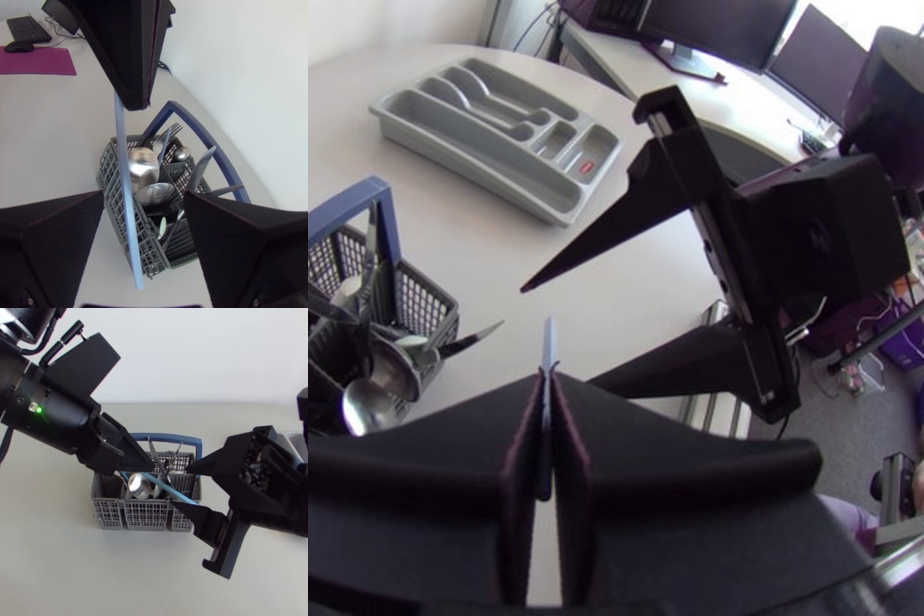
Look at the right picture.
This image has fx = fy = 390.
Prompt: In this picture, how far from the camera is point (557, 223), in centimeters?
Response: About 49.9 cm from the camera.

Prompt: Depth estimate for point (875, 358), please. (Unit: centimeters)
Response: 187.8 cm.

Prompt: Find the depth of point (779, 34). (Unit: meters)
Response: Estimated at 1.194 m.

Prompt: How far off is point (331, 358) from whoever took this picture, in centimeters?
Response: Approximately 24.9 cm.

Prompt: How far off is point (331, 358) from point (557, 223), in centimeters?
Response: Roughly 33.0 cm.

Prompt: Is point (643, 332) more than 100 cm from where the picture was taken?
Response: nope

